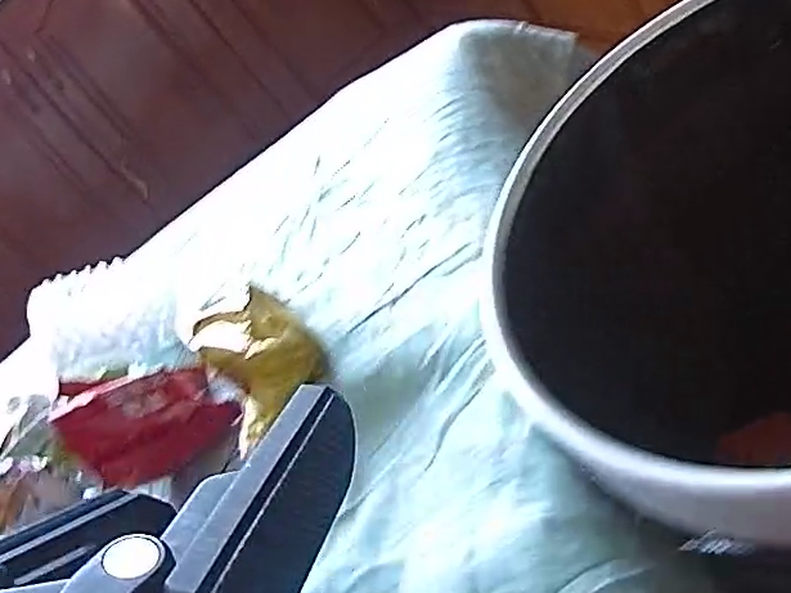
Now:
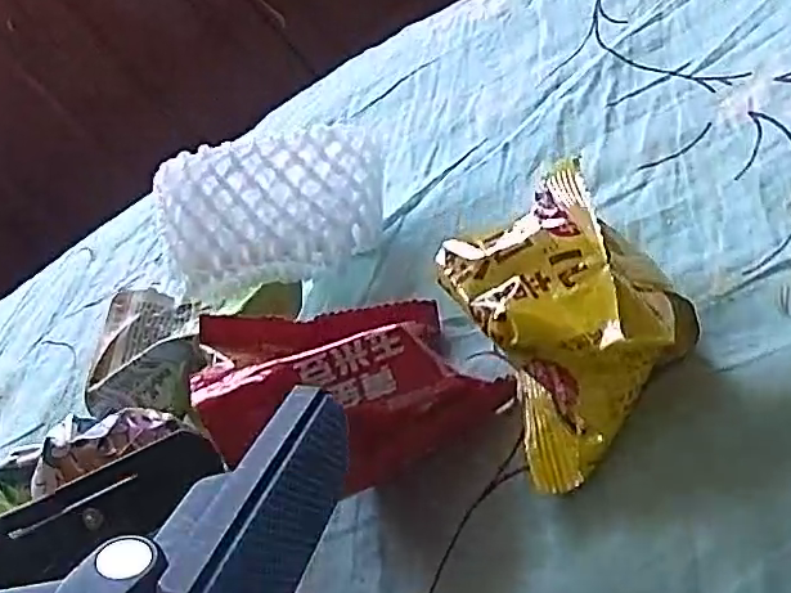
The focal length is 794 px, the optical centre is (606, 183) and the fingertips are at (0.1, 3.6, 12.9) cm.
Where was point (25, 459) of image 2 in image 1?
out of view
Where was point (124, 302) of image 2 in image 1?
[14, 400]
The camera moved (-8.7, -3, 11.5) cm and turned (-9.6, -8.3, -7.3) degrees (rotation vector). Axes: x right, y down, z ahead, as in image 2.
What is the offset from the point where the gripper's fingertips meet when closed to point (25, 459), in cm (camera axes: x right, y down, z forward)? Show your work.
Same point in image 1: out of view, so can't triangulate
Depth by eye ≈ 22.9 cm
Right of the camera ≈ -22.2 cm
Down from the camera ≈ 10.5 cm
Offset = (right, down, depth) - fingertips = (-22.2, 10.5, 22.9) - (0.1, 3.6, 12.9) = (-22.3, 6.9, 10.0) cm
Would the fingertips close on that exact spot? no
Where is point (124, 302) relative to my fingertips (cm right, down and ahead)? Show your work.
Same point in image 1: (14, 400)
Lens distortion: too large to triangulate
Depth by eye ≈ 28.9 cm
Right of the camera ≈ -20.5 cm
Down from the camera ≈ 5.1 cm
Offset = (right, down, depth) - fingertips = (-20.5, 5.1, 28.9) - (0.1, 3.6, 12.9) = (-20.6, 1.5, 16.0) cm
Would the fingertips close on that exact spot? no
